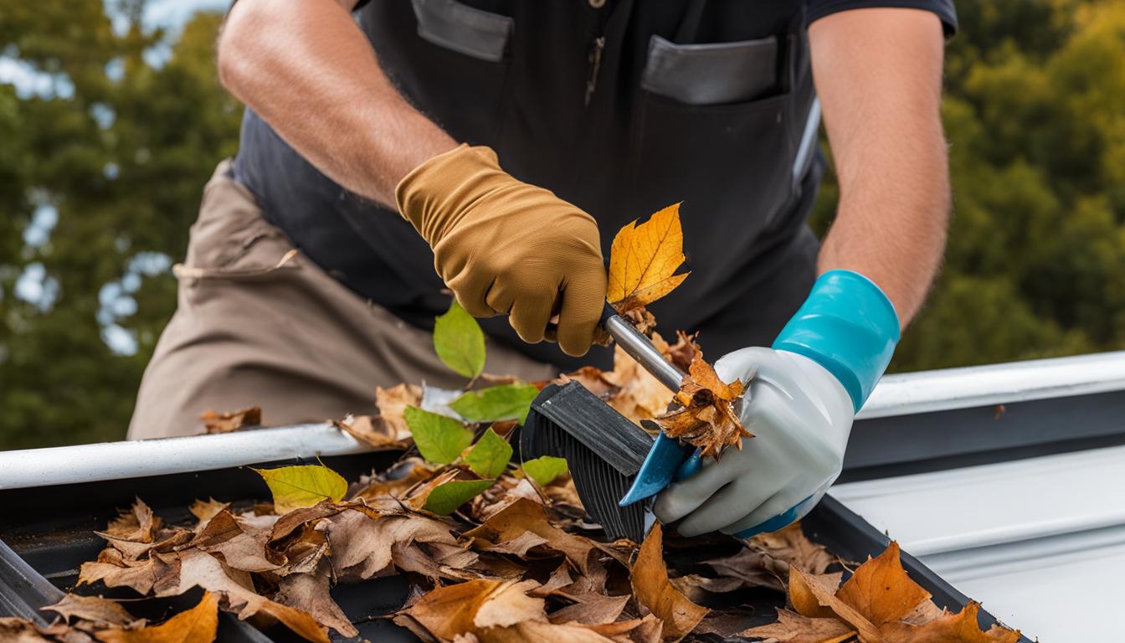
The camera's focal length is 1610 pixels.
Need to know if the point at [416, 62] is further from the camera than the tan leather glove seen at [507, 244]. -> yes
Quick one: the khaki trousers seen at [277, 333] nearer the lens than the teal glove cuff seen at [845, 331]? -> no
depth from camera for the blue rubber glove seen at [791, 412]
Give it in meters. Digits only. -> 1.040
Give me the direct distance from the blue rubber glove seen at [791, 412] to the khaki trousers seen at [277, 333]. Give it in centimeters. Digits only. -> 66.7
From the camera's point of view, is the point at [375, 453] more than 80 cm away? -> yes
